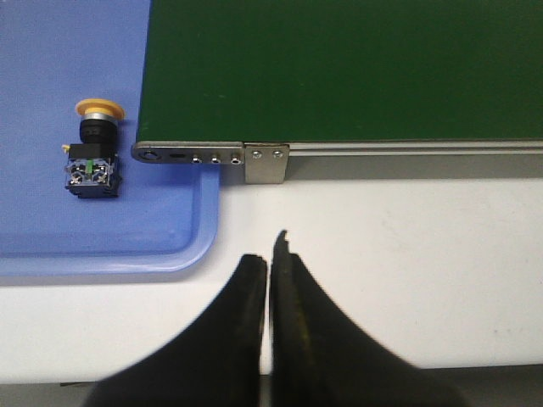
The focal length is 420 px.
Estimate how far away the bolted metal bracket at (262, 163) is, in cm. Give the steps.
Physical size: about 3.3 cm
Endpoints: (245, 163), (287, 163)
Apparent size = 287 - 245 = 42 px
Depth = focal length * physical size / apparent size = 420 * 3.3 / 42 = 33.0 cm
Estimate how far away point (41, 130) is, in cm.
37.1
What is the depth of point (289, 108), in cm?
31.3
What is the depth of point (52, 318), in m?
0.310
